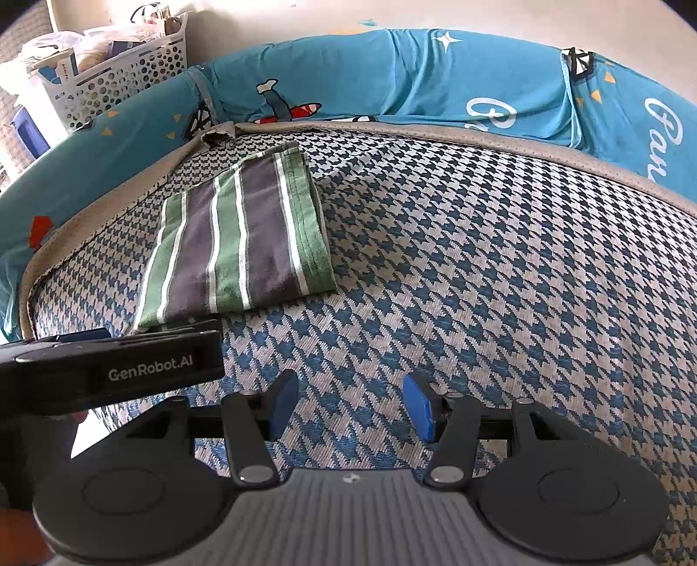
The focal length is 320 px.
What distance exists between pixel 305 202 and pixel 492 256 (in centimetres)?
18.0

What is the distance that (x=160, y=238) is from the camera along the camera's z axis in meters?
0.339

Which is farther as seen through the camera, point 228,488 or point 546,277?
point 546,277

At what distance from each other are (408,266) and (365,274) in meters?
0.037

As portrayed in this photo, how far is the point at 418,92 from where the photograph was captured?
41.9 cm

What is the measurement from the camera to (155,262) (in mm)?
313

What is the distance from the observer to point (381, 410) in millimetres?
196

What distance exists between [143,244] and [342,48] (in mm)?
436

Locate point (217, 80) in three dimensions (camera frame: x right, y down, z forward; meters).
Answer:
(-0.278, -0.467, 0.523)

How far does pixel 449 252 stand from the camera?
281 mm

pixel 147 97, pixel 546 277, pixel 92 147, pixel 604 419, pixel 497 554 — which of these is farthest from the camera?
pixel 147 97

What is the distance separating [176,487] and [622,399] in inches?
10.14

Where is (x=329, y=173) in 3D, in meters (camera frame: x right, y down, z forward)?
(-0.026, -0.163, 0.384)

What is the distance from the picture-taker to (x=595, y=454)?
5.2 centimetres

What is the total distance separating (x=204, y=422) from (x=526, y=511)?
0.081 meters

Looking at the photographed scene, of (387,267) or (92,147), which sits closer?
(387,267)

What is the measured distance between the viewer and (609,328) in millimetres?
203

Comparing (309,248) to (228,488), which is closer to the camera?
(228,488)

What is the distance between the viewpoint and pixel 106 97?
1.320ft

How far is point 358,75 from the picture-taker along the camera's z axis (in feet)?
1.444

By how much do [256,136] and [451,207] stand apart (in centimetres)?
39.1

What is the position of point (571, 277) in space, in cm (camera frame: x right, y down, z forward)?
(19.6, -2.4, 24.1)

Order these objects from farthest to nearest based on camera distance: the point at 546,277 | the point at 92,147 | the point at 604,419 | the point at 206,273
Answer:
the point at 92,147 > the point at 206,273 > the point at 546,277 > the point at 604,419
